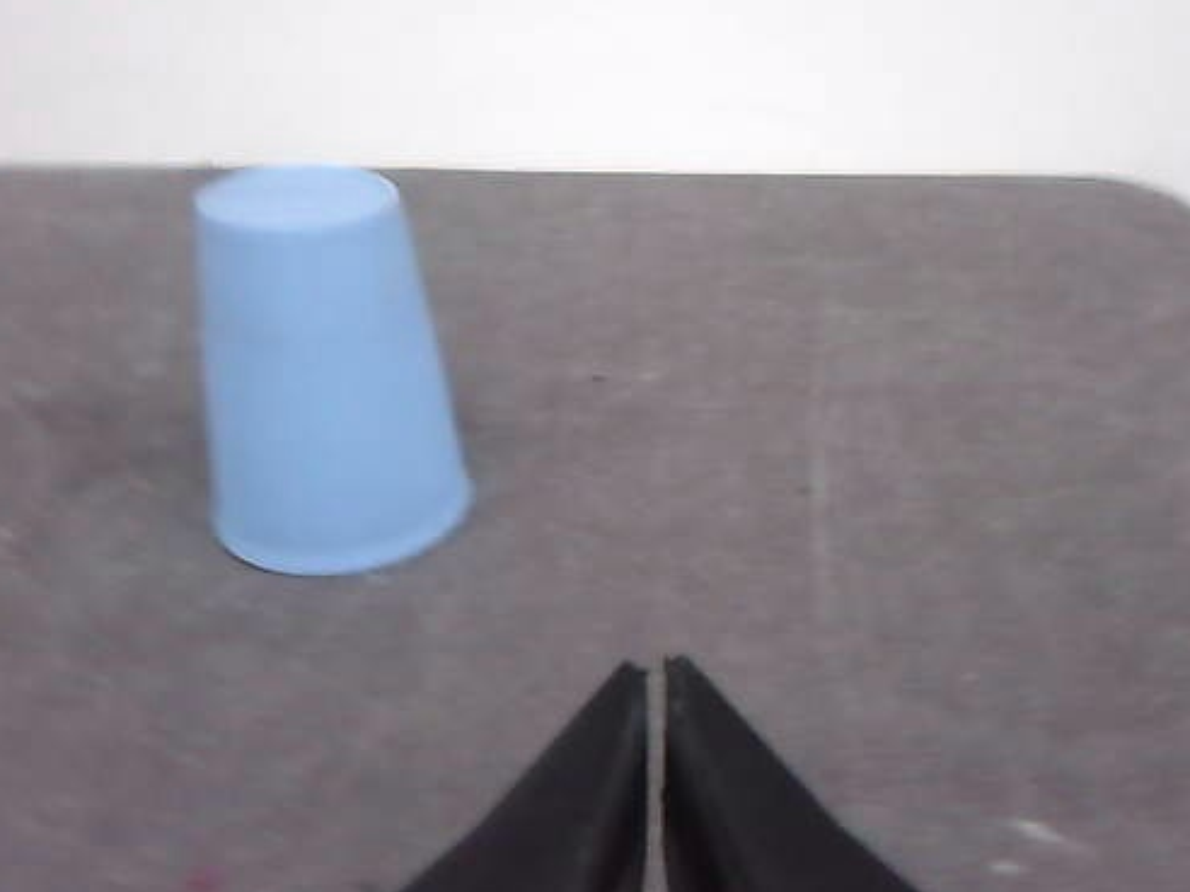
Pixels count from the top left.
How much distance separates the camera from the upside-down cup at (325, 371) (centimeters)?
31.8 centimeters from the camera.
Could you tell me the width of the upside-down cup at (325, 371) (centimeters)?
Around 7.0 centimeters across.
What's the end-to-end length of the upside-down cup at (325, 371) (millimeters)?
My estimate is 124 millimeters.
